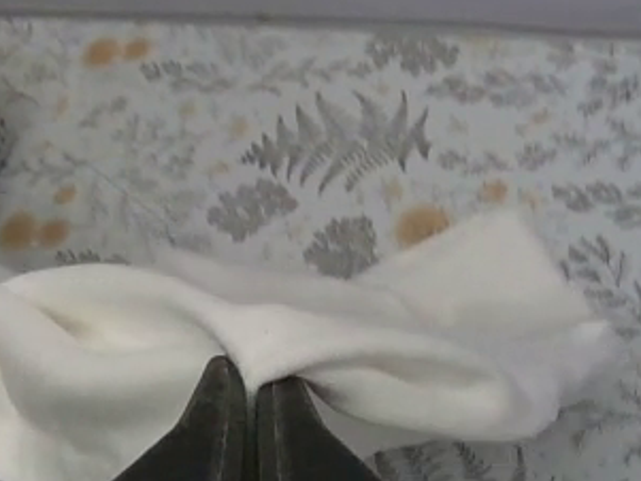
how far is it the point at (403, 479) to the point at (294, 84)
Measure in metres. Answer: 0.350 m or so.
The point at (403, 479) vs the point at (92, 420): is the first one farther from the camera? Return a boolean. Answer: True
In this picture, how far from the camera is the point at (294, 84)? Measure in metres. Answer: Somewhere near 0.718 m.
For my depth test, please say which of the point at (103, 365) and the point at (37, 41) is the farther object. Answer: The farther one is the point at (37, 41).
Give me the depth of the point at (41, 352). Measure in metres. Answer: I'd say 0.165 m.
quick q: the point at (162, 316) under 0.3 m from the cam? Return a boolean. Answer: True
